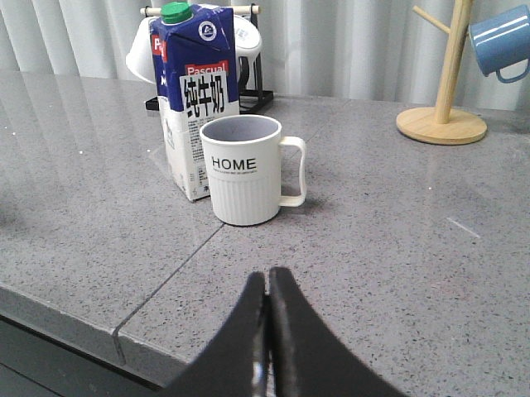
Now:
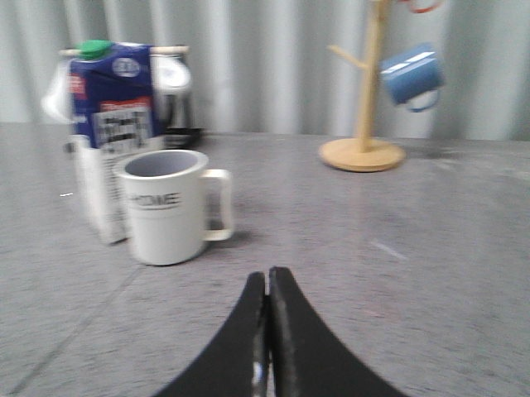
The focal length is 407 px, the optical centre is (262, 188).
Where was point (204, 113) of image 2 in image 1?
[274, 75]
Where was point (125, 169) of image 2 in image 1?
[207, 132]
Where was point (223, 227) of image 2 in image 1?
[296, 193]
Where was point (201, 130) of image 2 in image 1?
[272, 92]
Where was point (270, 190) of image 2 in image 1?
[342, 159]
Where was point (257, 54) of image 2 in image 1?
[335, 13]
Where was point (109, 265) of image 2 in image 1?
[192, 221]
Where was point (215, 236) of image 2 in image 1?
[289, 202]
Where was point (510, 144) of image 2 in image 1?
out of view
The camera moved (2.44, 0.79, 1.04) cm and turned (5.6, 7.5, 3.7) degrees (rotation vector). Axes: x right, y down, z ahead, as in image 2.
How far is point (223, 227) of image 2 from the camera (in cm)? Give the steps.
Same point in image 1: (296, 193)
Lens distortion: small
Without the rotation = (296, 193) rotated by (-5.6, -7.5, -3.7) degrees = (244, 232)
Parallax in x = 244 - 223 = 21 px
Pixels from centre = 244 - 262 = -18 px
Depth = (focal length × move right - pixels from centre × move ahead) / parallax = (407 × 2.44 - (-18) × 1.04) / 21 = (993.08 - (-18.72)) / 21 = 1011.8 / 21 = 48.2 cm
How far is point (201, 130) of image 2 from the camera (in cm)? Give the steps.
Same point in image 1: (272, 92)
Lens distortion: small
Without the rotation = (272, 92) rotated by (-5.6, -7.5, -3.7) degrees = (214, 134)
Parallax in x = 214 - 201 = 13 px
Pixels from centre = 214 - 262 = -48 px
Depth = (focal length × move right - pixels from centre × move ahead) / parallax = (407 × 2.44 - (-48) × 1.04) / 13 = (993.08 - (-49.92)) / 13 = 1043 / 13 = 80.2 cm
